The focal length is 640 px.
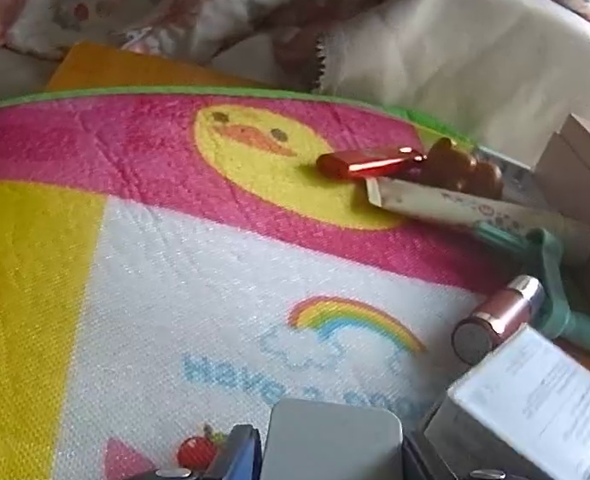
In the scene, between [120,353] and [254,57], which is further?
[254,57]

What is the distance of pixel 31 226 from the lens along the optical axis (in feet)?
0.699

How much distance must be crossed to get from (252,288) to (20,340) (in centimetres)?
8.6

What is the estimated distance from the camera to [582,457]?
171mm

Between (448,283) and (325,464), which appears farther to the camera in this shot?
(448,283)

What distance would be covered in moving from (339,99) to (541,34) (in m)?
0.181

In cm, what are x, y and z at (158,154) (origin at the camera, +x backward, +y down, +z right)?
(-28.9, -4.0, -6.3)

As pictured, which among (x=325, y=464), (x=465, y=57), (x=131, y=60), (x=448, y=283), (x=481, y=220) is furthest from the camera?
(x=465, y=57)

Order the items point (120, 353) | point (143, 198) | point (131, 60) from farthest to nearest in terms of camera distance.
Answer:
point (131, 60) → point (143, 198) → point (120, 353)

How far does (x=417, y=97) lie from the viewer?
502mm

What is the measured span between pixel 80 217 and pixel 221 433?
0.103m

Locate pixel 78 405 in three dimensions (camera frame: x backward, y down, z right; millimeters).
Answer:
(-158, 43, -58)

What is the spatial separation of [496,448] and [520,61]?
39.9cm

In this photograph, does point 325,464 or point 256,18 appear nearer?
point 325,464

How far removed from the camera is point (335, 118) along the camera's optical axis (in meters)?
0.423

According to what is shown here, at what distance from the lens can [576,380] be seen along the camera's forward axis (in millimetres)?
204

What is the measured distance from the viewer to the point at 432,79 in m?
0.495

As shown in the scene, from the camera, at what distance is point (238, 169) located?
0.304 meters

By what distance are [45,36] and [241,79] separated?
0.251 metres

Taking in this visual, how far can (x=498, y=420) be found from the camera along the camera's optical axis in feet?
0.580

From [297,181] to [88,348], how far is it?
169 millimetres

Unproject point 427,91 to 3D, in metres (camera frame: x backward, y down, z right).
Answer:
(-0.501, -0.121, 0.106)

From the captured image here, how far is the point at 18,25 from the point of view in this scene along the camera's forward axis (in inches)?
22.26
